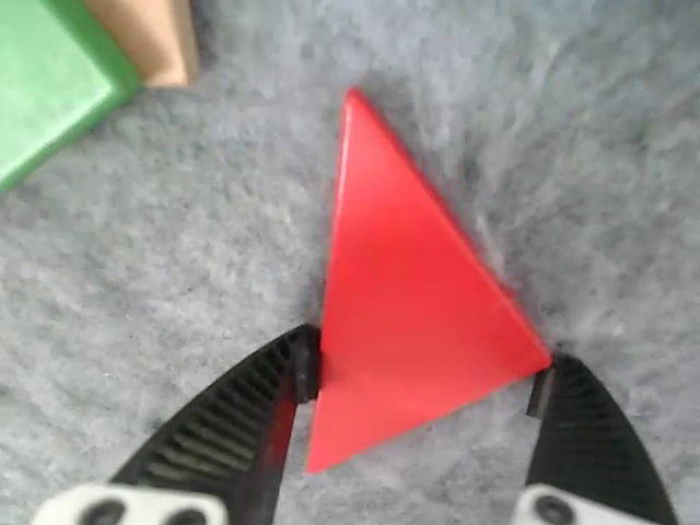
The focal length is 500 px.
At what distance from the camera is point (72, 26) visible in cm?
7.1

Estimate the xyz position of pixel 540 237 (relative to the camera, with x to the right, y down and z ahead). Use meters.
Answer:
(0.039, -0.004, 0.098)

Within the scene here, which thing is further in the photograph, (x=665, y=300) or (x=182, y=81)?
(x=665, y=300)

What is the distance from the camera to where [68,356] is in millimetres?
124

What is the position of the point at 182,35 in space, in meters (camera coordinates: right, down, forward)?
(-0.026, -0.035, 0.079)

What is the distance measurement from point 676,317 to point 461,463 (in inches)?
2.49

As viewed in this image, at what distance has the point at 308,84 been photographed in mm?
88

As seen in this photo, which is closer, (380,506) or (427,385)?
(427,385)

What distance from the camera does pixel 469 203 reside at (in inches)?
3.78

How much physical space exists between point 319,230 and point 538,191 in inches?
1.69

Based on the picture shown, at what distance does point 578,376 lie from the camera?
0.10 metres

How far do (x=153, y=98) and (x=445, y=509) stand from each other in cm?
12.9

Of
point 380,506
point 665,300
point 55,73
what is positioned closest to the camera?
point 55,73

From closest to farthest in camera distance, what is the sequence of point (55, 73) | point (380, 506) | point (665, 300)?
1. point (55, 73)
2. point (665, 300)
3. point (380, 506)

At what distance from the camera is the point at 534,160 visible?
0.09 m

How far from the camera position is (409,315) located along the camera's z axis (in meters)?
0.10

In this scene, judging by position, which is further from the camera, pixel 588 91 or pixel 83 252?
pixel 83 252

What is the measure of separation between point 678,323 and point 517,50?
6.7 cm

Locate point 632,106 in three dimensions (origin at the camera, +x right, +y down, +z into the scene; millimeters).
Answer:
(49, -26, 85)

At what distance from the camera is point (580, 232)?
9.7 centimetres

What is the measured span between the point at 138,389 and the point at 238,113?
0.08 metres

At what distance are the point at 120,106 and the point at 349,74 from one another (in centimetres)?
4.3

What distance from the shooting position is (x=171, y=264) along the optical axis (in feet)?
0.36
